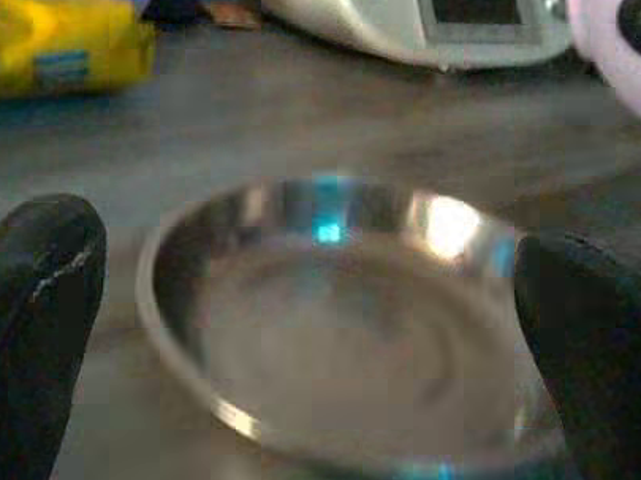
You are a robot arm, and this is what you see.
From the camera, how far is pixel (597, 464)?
A) 54.1 cm
B) 29.0 cm
C) 15.5 cm
D) 8.3 cm
D

Is pixel (410, 382) set back farther from the camera than pixel (336, 472)?
A) No
B) Yes
B

Please estimate how far pixel (98, 73) lies from pixel (212, 122).
A) 11.2 cm
B) 7.3 cm
B

Work out how far pixel (212, 122) is from the camera's viewpoint.
A) 60.2 cm
B) 37.6 cm
B

